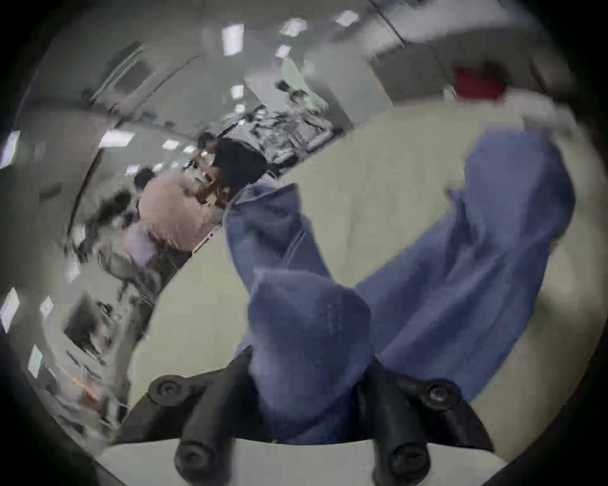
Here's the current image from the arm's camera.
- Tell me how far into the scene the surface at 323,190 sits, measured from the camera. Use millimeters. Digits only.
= 426
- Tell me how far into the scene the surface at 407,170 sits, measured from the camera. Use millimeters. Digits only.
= 272
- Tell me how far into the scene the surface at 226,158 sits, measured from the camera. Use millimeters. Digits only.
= 1558
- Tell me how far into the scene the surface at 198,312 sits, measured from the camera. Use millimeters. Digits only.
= 395
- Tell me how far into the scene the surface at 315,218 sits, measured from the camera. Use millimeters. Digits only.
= 346
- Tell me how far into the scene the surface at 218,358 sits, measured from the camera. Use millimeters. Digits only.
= 229
